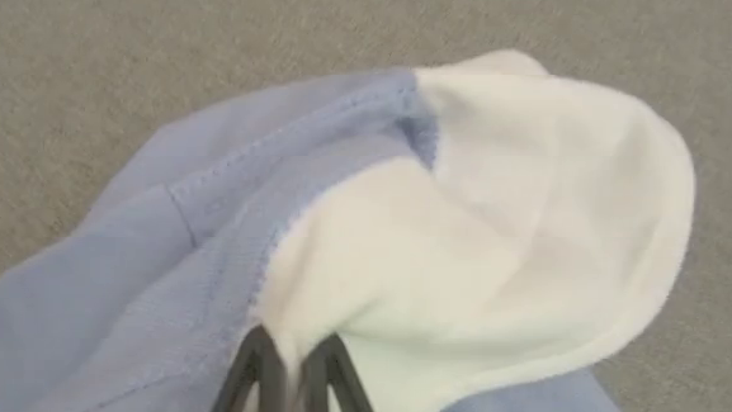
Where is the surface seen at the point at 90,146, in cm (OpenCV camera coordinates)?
(-9.7, -2.2, 21.4)

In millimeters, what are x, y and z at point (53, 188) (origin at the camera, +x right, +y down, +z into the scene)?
(-108, -7, 207)

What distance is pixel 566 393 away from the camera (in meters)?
0.195

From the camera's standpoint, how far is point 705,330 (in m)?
0.222

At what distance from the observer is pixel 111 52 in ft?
0.754

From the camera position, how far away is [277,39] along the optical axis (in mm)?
242

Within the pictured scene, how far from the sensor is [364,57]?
0.804ft

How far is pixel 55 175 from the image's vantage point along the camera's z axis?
0.684 feet

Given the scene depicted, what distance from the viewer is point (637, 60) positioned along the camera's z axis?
266mm

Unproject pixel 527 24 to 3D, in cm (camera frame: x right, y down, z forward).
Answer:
(6.1, -6.9, 26.5)

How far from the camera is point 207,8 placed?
24.4cm

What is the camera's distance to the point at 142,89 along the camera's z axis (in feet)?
0.740
